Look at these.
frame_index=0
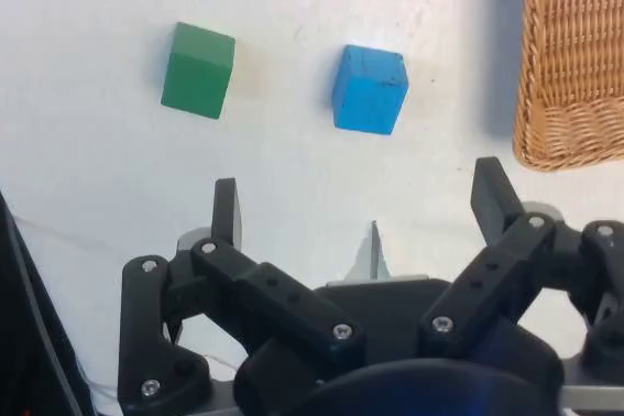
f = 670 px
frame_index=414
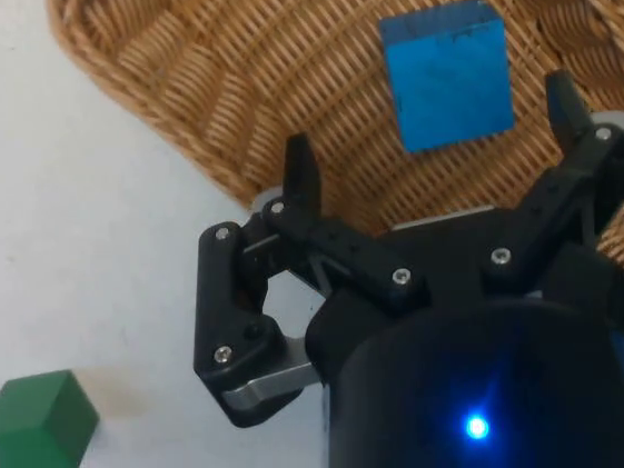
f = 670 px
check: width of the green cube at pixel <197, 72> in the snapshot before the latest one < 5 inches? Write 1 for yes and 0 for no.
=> 1
